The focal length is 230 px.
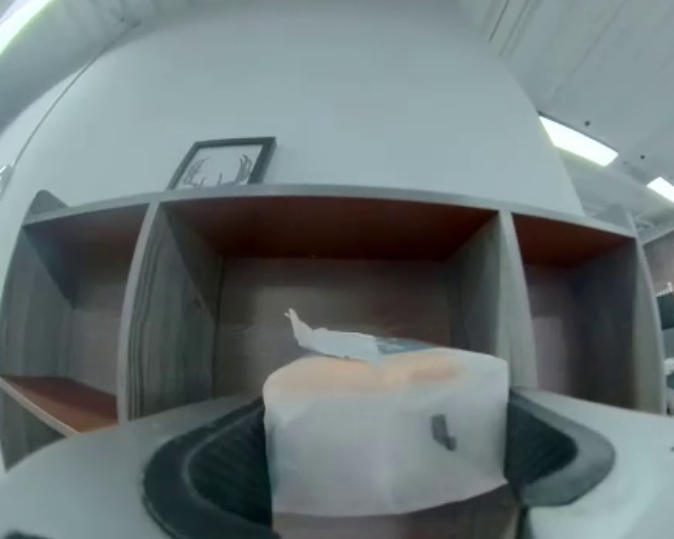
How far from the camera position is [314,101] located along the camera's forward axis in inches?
16.16

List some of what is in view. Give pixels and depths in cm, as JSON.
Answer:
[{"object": "pack", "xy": [384, 427], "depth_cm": 6.5}]

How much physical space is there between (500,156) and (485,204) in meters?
0.31

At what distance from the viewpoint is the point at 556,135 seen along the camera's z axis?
1.03 metres

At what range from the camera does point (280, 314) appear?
0.28m

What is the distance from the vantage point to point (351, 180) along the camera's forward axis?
0.34 m

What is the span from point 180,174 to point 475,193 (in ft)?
1.56

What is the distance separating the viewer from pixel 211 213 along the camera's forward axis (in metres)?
0.20

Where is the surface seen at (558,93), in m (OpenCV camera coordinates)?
(1.605, -1.390, 1.028)

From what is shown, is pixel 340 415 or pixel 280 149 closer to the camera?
pixel 340 415

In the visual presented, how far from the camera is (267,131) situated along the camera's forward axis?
38.6cm

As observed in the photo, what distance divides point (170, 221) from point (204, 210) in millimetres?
35

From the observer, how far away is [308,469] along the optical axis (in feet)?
0.21

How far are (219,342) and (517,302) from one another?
0.31 metres

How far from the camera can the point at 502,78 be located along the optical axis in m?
0.47

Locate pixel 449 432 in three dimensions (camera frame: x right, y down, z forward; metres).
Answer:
(0.035, 0.056, 0.063)

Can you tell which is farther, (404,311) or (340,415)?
(404,311)

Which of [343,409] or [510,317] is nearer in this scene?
[343,409]
